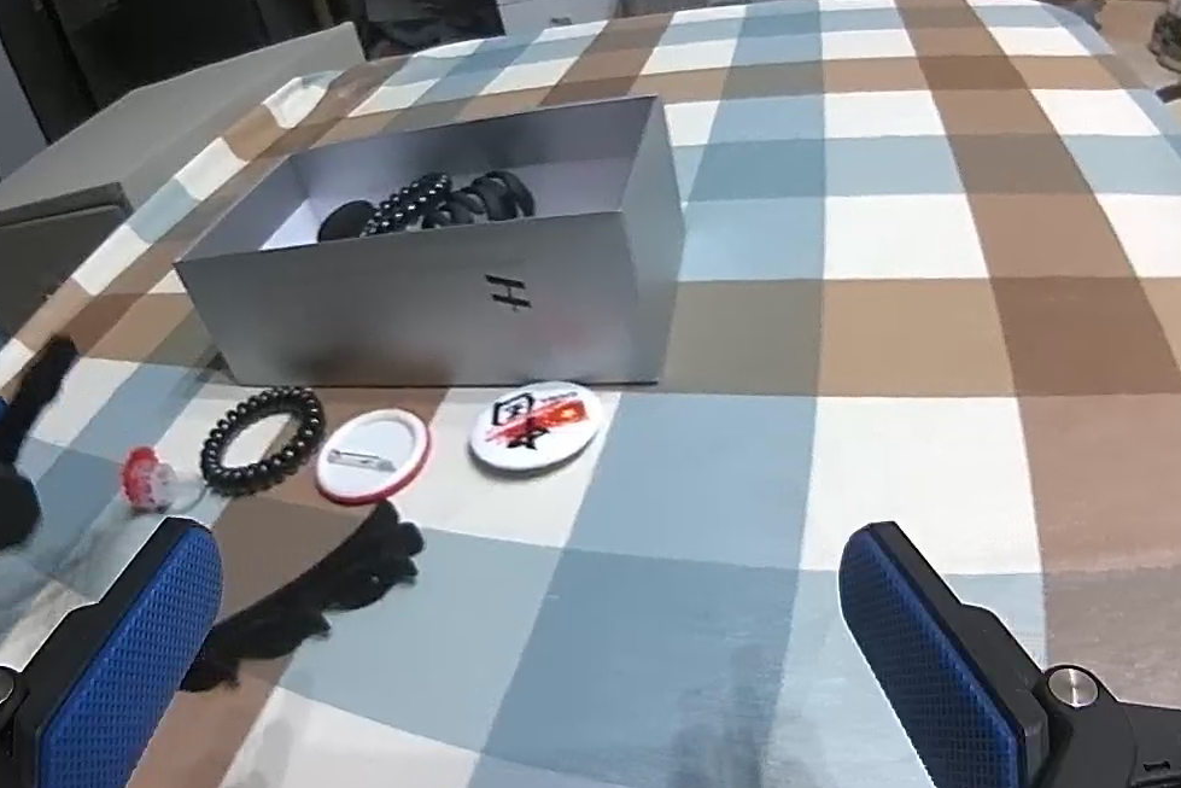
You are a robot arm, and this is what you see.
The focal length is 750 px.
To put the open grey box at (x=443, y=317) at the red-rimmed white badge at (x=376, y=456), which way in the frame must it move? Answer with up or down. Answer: down
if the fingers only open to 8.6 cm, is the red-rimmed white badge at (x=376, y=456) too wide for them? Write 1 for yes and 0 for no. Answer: 0
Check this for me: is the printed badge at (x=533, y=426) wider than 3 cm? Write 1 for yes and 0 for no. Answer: 1
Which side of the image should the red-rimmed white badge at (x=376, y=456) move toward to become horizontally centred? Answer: right
